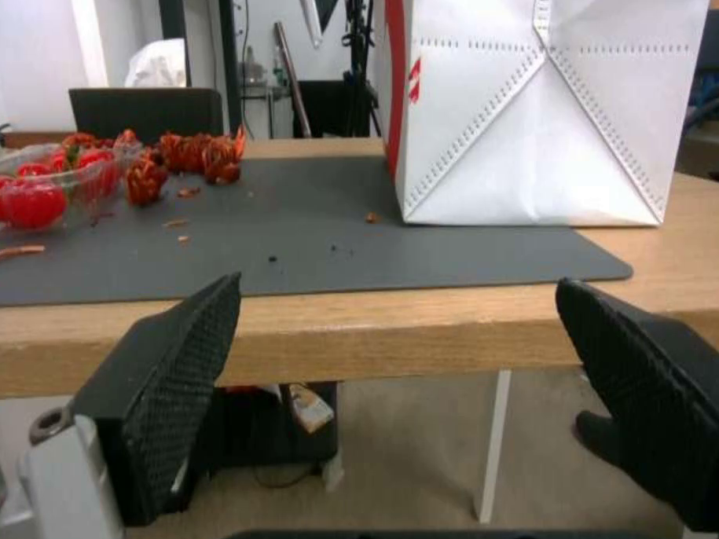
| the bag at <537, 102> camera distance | 26.3 centimetres |
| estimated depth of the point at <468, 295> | 19.3 centimetres |
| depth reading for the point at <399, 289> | 20.0 centimetres |
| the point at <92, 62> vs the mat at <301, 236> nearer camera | The mat at <301, 236> |
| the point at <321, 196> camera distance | 36.8 centimetres |
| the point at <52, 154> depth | 39.8 centimetres |
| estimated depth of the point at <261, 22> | 254.3 centimetres |
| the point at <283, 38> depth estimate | 251.0 centimetres |
